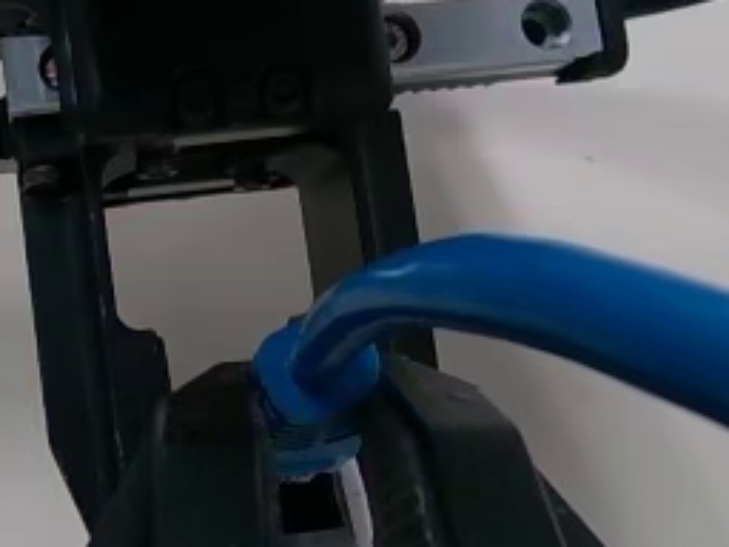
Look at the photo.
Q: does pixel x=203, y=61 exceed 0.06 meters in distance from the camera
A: yes
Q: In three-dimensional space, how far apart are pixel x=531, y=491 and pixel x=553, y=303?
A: 1.6 centimeters
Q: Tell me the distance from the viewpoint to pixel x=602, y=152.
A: 22.9 centimeters
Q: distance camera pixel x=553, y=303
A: 6.5 centimeters
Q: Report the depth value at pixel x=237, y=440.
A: 7.9 centimeters
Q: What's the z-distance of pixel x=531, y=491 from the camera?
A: 7.6 centimeters
